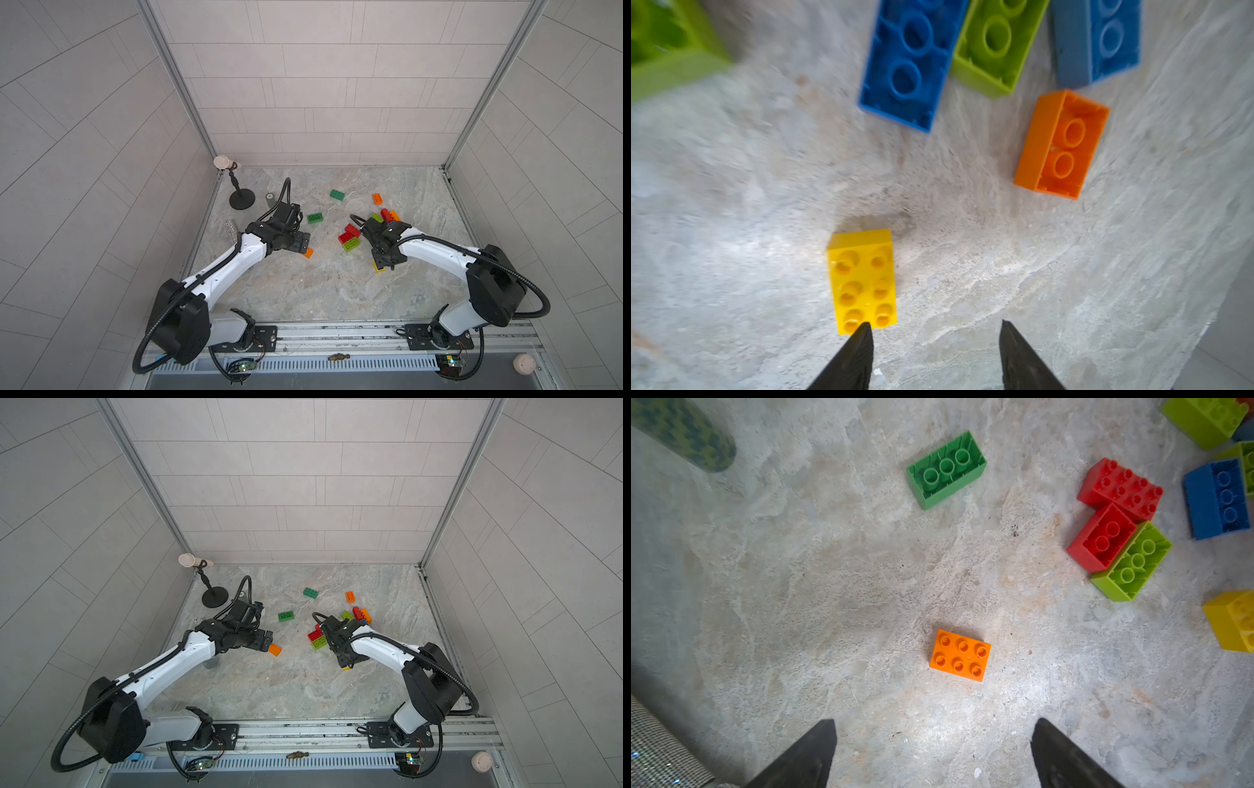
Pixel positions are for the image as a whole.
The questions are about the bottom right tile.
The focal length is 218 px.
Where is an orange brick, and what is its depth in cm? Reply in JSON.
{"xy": [959, 654], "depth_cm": 18.4}
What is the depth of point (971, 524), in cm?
20.6
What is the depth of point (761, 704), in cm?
19.0
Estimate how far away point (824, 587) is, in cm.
19.6
